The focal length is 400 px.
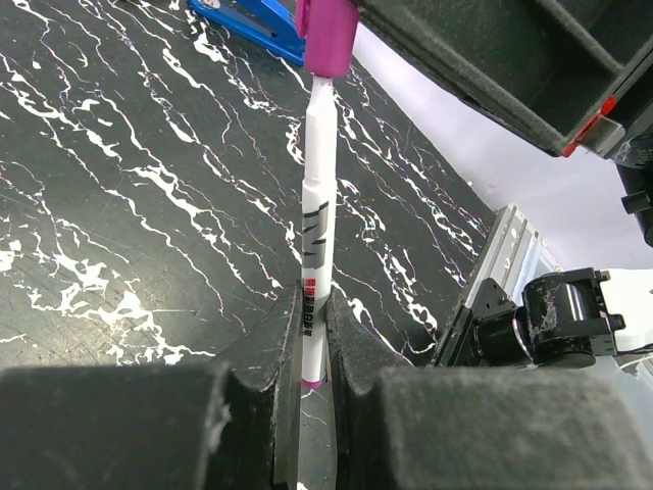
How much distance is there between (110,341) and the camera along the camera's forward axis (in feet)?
0.889

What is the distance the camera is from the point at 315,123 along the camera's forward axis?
0.321 feet

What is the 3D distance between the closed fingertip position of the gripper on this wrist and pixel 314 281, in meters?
0.022

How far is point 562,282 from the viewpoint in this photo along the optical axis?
0.380 meters

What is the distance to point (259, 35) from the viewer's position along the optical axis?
0.485 m

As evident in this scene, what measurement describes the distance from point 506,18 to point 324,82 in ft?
0.157

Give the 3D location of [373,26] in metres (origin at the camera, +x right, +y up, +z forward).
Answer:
(0.012, 0.050, 0.090)

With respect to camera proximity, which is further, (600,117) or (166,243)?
(166,243)

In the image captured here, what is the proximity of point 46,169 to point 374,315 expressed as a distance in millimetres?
311

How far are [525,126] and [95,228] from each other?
0.293 meters

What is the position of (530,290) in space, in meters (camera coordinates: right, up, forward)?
(0.212, -0.043, 0.401)

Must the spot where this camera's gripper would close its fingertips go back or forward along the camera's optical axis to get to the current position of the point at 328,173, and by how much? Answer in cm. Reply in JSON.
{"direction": "back", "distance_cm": 4.1}

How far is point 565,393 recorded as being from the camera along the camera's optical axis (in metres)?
0.032

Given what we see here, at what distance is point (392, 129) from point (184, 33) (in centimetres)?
29.7

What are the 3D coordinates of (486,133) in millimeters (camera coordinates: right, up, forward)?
(258, 177, 616)

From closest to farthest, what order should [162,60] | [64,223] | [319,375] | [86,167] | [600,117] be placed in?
[600,117] < [319,375] < [64,223] < [86,167] < [162,60]

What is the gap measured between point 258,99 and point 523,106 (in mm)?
389

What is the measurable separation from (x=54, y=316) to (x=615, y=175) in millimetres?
685

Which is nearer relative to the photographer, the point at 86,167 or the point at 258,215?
the point at 86,167

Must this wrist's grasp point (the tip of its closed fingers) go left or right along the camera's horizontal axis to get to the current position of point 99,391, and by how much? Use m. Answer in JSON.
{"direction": "left", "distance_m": 0.016}

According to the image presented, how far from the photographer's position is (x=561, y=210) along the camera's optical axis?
62.9 centimetres

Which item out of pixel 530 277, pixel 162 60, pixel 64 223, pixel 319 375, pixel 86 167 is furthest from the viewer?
pixel 530 277

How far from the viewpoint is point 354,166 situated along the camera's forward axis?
49.3 centimetres

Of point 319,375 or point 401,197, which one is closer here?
point 319,375

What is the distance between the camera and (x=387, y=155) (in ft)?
1.771

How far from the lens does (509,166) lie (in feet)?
2.064

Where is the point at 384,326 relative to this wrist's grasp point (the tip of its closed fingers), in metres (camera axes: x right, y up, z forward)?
(0.068, -0.061, 0.261)
